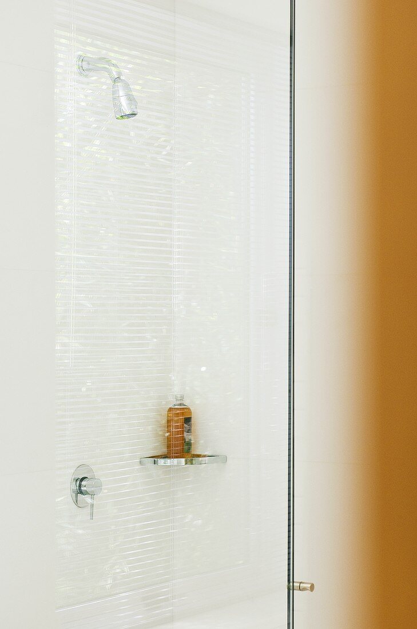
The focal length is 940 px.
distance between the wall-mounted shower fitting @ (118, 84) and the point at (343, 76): 0.64 m
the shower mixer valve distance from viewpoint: 2.69 m
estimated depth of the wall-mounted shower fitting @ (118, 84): 2.69 m
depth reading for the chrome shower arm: 2.70 m
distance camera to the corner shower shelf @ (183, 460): 2.63 m
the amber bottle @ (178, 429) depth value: 2.64 m
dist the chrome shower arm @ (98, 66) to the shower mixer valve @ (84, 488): 1.21 m
